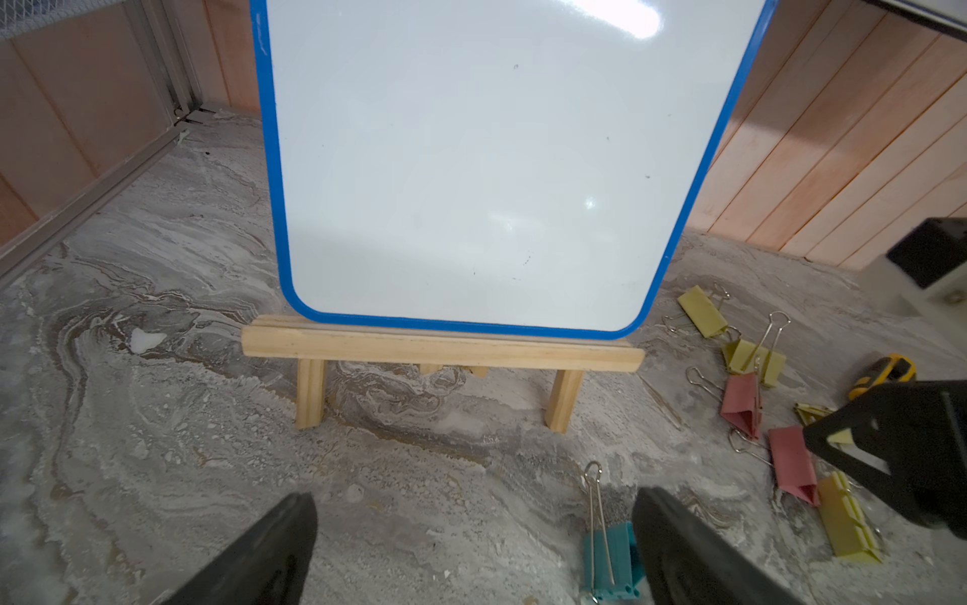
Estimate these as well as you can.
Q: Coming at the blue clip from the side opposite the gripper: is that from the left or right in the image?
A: Right.
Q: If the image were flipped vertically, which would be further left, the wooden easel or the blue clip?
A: The wooden easel.
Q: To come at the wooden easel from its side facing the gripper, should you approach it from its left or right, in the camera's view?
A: Right.
